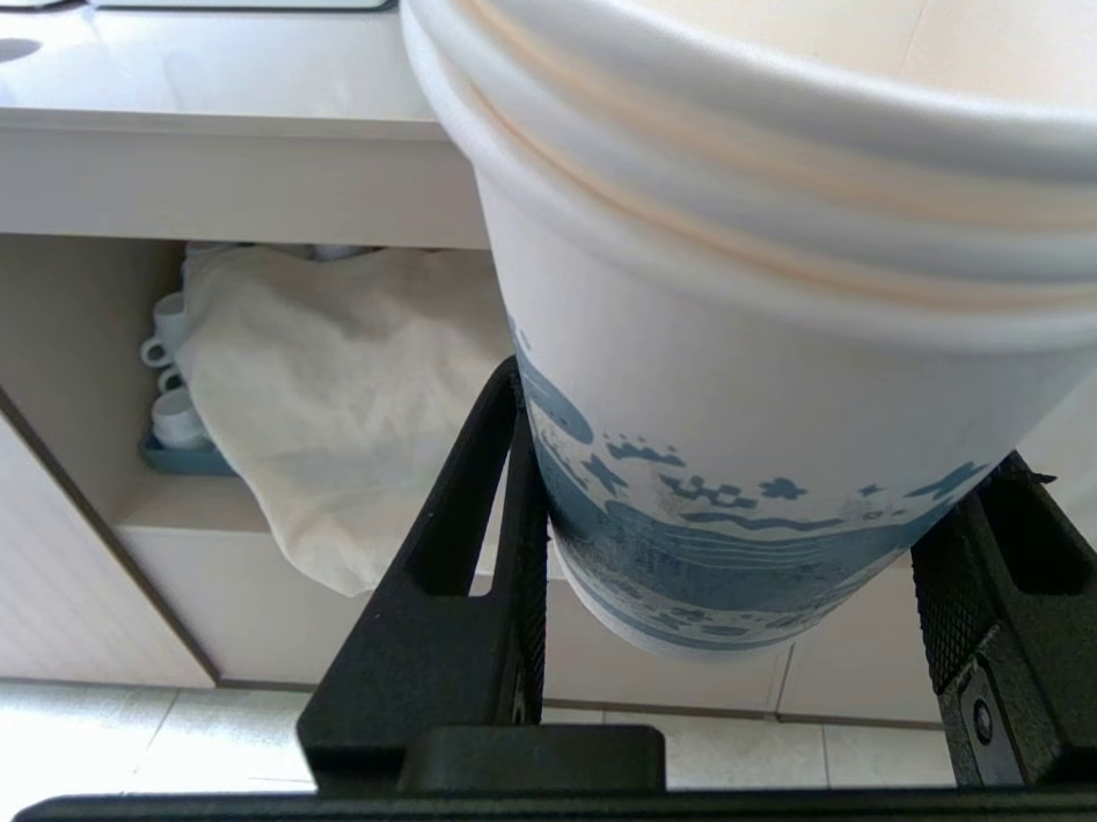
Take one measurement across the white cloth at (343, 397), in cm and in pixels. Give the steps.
True size ≈ 38.7 cm
Edge pixels: (341, 592), (346, 259)
Apparent size = sqrt((346 - 341)^2 + (592 - 259)^2) = 333 px
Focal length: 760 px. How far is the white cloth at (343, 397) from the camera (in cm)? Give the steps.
Distance from the camera = focal length * true size / apparent size = 760 * 38.7 / 333 = 88.3 cm
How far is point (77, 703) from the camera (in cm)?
111.2
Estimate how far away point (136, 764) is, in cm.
105.3
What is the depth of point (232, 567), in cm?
90.7
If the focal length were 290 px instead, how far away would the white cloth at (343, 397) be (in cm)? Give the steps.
Distance from the camera = focal length * true size / apparent size = 290 * 38.7 / 333 = 33.7 cm
